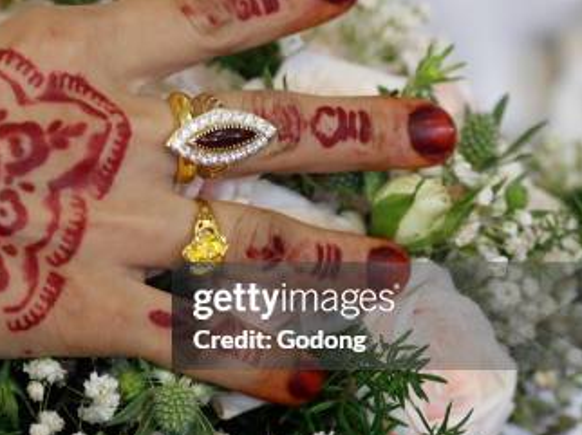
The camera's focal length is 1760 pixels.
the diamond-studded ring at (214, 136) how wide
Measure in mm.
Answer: 21
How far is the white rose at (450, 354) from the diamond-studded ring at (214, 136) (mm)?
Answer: 80
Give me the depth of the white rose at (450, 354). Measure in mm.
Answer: 436
